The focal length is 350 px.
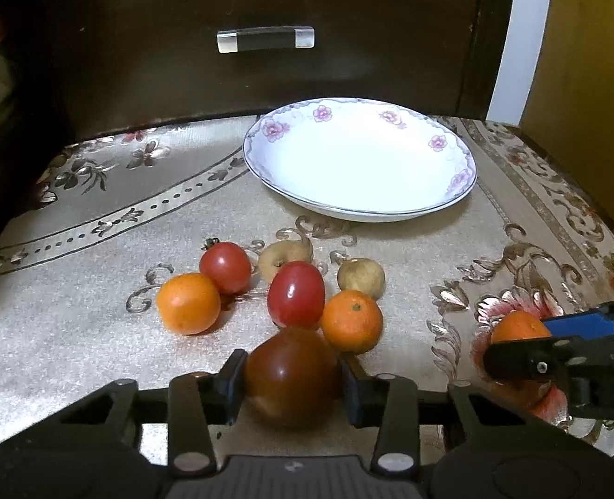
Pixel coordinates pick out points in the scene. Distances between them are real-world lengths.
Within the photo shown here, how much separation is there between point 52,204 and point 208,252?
0.20 metres

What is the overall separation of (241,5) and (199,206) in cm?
20.0

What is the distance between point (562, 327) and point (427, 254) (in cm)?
10.3

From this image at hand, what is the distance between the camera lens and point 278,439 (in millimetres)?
138

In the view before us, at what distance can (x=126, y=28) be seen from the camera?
253 millimetres

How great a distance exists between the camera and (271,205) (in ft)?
0.84

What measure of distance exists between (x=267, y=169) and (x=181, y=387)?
0.633 ft

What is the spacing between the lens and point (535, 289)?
0.659 ft

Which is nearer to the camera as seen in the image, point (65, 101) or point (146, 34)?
point (146, 34)

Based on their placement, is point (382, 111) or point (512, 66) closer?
point (382, 111)

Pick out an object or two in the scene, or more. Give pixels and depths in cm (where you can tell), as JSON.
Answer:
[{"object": "clear handle", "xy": [265, 39]}, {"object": "dark brown-red tomato", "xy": [292, 374], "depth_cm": 12.0}]

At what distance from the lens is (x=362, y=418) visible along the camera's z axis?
98mm

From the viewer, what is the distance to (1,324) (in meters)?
0.16

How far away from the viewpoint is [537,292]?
0.654ft

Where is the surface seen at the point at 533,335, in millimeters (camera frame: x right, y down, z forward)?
(111, 39, 139)

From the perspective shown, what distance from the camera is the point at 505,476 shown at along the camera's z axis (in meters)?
0.05

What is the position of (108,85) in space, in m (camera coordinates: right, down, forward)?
(-0.203, -0.177, 0.290)

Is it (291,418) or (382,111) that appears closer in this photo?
(291,418)
